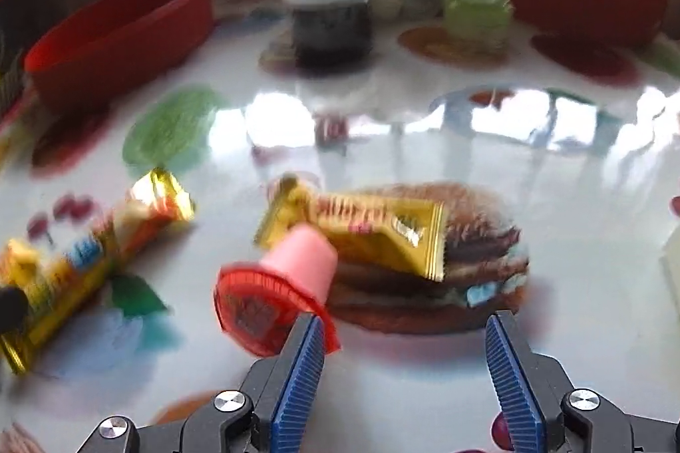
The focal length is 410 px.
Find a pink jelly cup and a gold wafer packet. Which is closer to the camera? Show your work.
Pink jelly cup: at (259, 301), depth: about 12.7 cm
Gold wafer packet: at (370, 229), depth: about 16.4 cm
Comparison: 12.7 < 16.4
Answer: pink jelly cup
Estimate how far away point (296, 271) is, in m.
0.135
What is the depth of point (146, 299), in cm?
16.2
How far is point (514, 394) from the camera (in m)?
0.085
